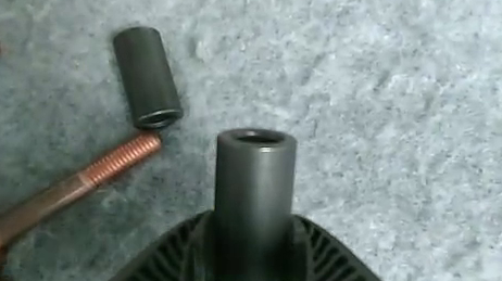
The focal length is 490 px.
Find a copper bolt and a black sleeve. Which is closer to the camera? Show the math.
Copper bolt: pixel (60, 194), depth ≈ 16.7 cm
Black sleeve: pixel (255, 194), depth ≈ 11.4 cm
Compare the depths: 11.4 < 16.7
Closer: black sleeve
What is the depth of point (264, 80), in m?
0.188
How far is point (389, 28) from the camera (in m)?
0.195
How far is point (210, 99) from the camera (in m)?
0.186
